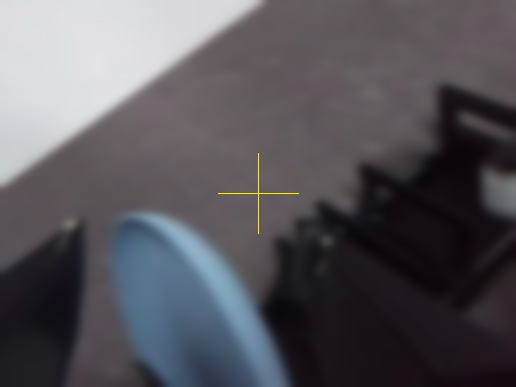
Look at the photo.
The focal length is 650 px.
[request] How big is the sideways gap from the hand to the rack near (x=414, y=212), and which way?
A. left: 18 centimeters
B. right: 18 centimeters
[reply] B
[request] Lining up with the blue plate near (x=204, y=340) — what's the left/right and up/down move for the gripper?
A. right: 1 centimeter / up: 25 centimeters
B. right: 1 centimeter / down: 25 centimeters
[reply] B
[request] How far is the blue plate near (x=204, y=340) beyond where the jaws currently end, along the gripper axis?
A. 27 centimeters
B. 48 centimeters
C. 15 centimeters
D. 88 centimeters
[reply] A
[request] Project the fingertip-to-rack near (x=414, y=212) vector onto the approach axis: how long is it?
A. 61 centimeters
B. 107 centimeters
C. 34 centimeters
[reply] C
